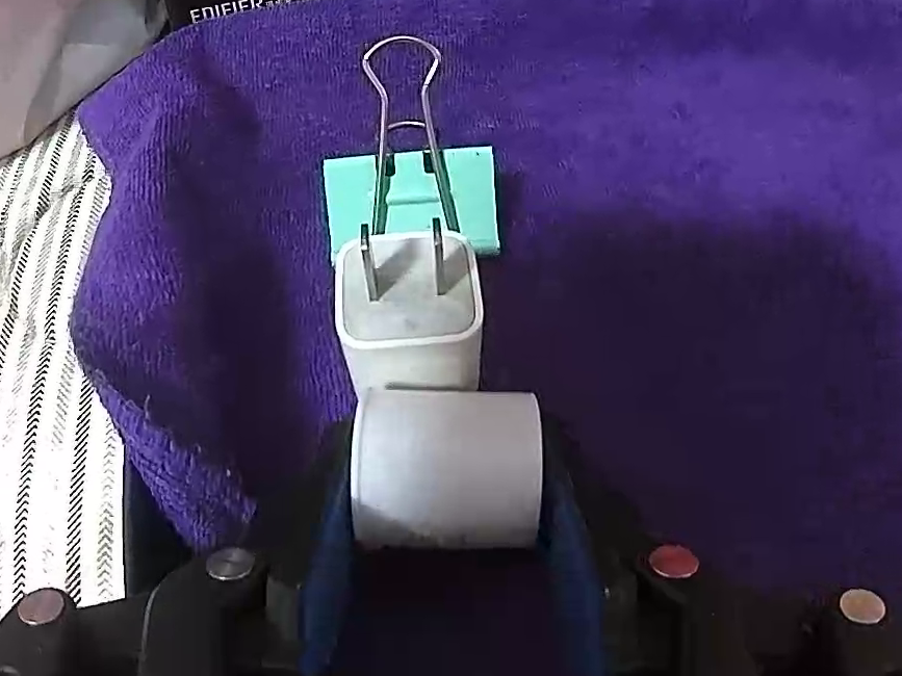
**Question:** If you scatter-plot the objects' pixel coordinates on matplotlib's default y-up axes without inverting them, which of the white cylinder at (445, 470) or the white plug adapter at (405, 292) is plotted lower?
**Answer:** the white plug adapter

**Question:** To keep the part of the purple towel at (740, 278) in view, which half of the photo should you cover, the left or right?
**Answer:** left

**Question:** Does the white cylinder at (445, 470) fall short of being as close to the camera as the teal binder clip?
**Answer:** no

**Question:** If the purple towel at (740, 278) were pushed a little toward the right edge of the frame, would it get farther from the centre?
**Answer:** yes

